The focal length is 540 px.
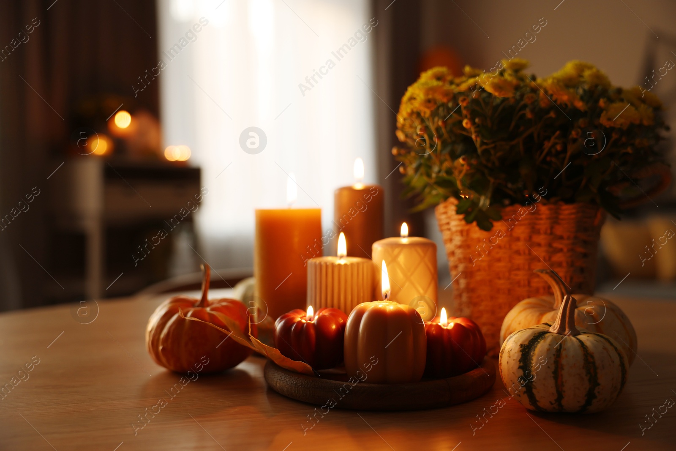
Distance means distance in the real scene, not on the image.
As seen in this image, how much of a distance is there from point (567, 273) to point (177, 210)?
2564mm

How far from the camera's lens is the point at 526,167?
0.72 m

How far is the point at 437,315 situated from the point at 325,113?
3370 millimetres

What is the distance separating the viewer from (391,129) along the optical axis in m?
4.31

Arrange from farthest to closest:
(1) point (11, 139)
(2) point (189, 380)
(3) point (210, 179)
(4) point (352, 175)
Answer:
(4) point (352, 175)
(3) point (210, 179)
(1) point (11, 139)
(2) point (189, 380)

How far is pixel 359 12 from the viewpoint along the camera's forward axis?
4.18m

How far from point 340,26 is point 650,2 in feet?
6.68

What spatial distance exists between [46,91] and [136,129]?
474 mm

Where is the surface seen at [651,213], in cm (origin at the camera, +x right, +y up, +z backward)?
(182, 7, -310)

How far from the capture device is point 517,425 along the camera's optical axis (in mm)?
533

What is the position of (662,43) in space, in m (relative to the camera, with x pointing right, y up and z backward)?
(1.85, 1.04, -3.06)

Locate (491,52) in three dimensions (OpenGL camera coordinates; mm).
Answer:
(1149, 1300, -4016)

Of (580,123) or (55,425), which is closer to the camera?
(55,425)

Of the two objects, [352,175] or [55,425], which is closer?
[55,425]

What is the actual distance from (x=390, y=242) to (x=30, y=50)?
2743 mm

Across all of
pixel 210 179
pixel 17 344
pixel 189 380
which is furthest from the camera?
pixel 210 179

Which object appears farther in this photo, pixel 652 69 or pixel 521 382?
pixel 652 69

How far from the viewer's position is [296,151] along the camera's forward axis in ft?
12.4

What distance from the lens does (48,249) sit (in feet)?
9.22

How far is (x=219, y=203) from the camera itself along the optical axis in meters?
3.47

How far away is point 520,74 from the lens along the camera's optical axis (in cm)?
77

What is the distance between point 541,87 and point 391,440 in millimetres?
496

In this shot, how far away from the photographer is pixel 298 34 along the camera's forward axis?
377 centimetres
